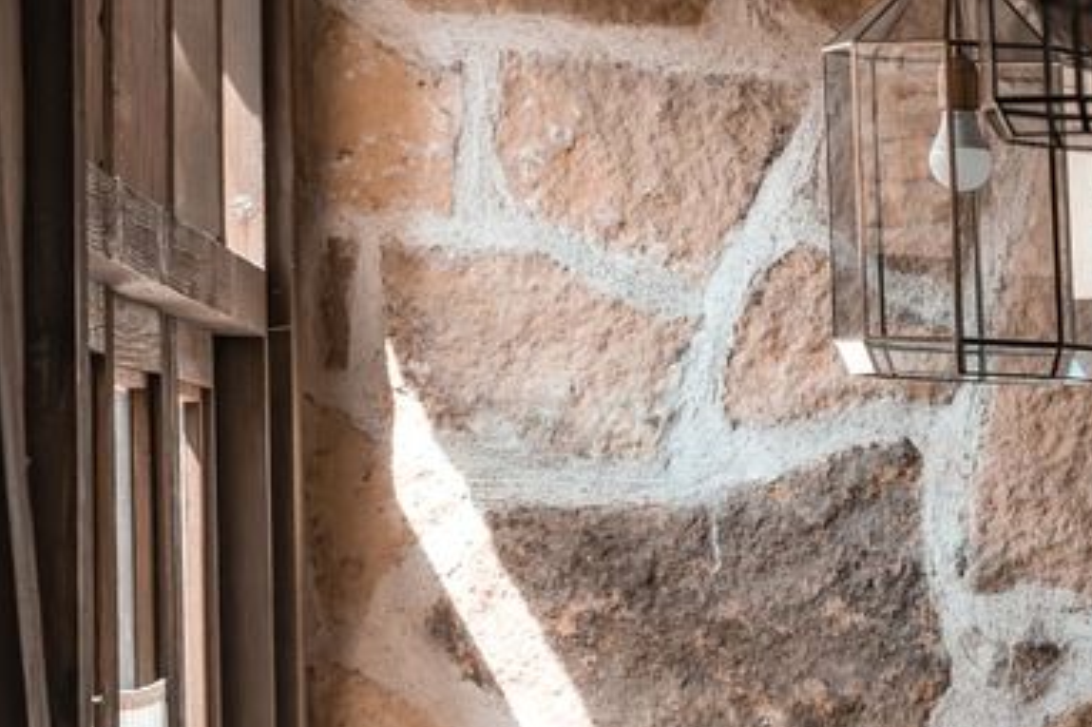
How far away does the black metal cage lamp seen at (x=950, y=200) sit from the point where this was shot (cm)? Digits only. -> 323
